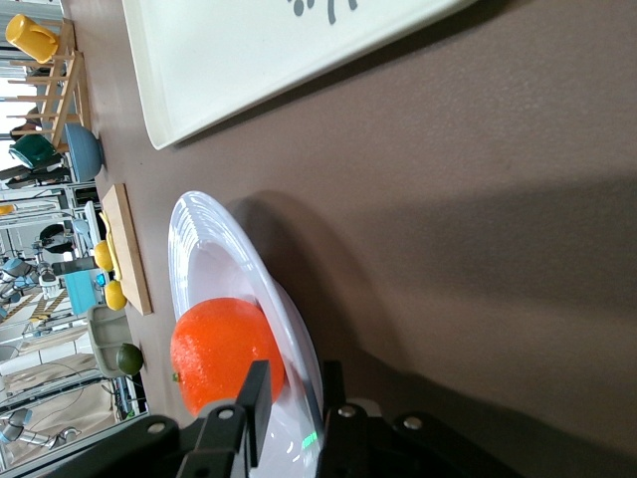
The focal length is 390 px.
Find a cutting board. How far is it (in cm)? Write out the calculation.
Position in the image: (115, 206)
Edge pixels: (111, 188), (139, 310)
Span in pixels = √((139 - 111)² + (310 - 188)²) = 125 px
Actual span ≈ 23.5 cm
Depth = focal length · actual span / span in pixels = 390 · 23.5 / 125 = 73.3 cm
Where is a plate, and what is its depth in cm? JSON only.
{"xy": [215, 261], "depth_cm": 25.5}
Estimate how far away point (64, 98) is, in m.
0.879
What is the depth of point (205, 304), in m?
0.216
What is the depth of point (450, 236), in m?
0.118
